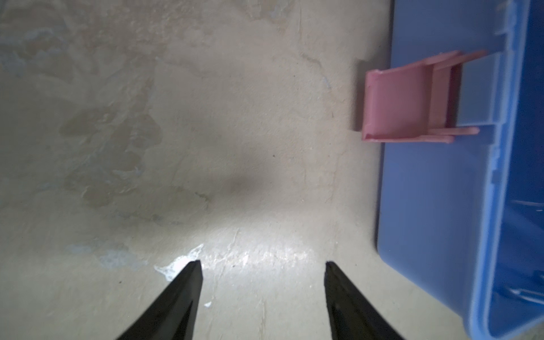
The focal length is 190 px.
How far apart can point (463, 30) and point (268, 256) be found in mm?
176

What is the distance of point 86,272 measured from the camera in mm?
112

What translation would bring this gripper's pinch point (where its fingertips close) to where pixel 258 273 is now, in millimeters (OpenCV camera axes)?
(-2, 26, 49)

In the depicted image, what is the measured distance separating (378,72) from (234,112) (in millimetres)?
106

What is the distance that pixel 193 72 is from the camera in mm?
119

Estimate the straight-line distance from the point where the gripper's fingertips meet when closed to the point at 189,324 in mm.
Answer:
36

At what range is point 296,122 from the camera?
0.142m

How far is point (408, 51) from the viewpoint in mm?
138

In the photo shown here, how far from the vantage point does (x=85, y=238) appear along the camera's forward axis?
4.35 inches

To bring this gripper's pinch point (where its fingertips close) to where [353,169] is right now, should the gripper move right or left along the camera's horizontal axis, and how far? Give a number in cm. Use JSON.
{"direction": "right", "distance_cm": 7.8}

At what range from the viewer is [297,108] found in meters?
0.141

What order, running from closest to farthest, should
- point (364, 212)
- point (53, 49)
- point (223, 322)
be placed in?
point (53, 49)
point (223, 322)
point (364, 212)

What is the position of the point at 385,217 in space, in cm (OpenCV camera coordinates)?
(10.5, 4.2, 16.1)

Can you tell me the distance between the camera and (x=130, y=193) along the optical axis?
0.115 metres

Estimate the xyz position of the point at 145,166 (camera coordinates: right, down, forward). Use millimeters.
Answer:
(-71, 1, 116)

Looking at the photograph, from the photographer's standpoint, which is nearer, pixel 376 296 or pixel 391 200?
pixel 391 200

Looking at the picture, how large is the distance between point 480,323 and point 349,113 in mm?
139

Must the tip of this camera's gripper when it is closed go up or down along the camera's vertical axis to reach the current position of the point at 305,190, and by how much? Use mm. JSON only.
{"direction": "up", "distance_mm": 32}

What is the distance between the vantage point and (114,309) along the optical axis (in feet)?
0.387

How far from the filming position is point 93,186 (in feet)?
0.359

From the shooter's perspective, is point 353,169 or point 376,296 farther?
point 376,296

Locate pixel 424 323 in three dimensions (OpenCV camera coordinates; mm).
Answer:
(174, 159, 203)

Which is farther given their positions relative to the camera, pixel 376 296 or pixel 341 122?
pixel 376 296

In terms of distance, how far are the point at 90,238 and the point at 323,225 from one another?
157mm

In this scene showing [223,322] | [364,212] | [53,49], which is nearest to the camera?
[53,49]

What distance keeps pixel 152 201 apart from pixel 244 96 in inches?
3.41

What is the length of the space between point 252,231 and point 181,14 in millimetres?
138
